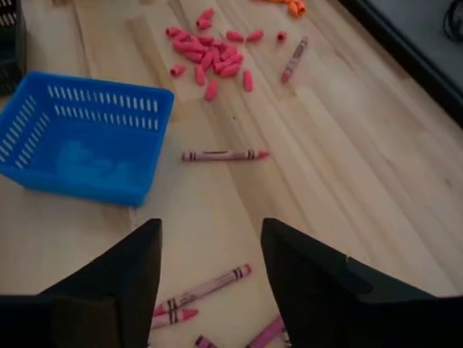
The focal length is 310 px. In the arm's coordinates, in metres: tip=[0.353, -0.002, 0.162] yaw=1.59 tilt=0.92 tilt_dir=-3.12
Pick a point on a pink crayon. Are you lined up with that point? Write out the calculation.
Pink crayon: pixel (207, 288)
Where the gripper would land if lowered straight down: (200, 312)
Offset right in the image ≈ 0.007 m
Offset up in the image ≈ 0.019 m
Image right, in the arm's axes = (cos(yaw), sin(yaw)) = (cos(1.59), sin(1.59)) = (-0.019, 1.000)
Image up, in the arm's axes = (-sin(yaw), cos(yaw)) = (-1.000, -0.019)
Move = offset right * image right + offset up * image up = 0.007 * (-0.019, 1.000) + 0.019 * (-1.000, -0.019) = (-0.019, 0.007) m
Goal = tip + move = (0.353, -0.002) + (-0.019, 0.007) = (0.334, 0.005) m
Distance to move = sqrt((-0.019)^2 + 0.007^2) = 0.02025 m
Lined up (within 0.02 m)? 0.02025 >= 0.02, so no
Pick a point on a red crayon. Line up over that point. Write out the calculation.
Red crayon: pixel (293, 62)
Where the gripper would land if lowered straight down: (200, 312)
Offset right in the image ≈ 0.126 m
Offset up in the image ≈ 0.294 m
Image right, in the arm's axes = (cos(yaw), sin(yaw)) = (cos(1.59), sin(1.59)) = (-0.019, 1.000)
Image up, in the arm's axes = (-sin(yaw), cos(yaw)) = (-1.000, -0.019)
Move = offset right * image right + offset up * image up = 0.126 * (-0.019, 1.000) + 0.294 * (-1.000, -0.019) = (-0.296, 0.120) m
Goal = tip + move = (0.353, -0.002) + (-0.296, 0.120) = (0.057, 0.118) m
Distance to move = sqrt((-0.296)^2 + 0.120^2) = 0.319 m
Already lined up (within 0.02 m)? 0.319 >= 0.02, so no
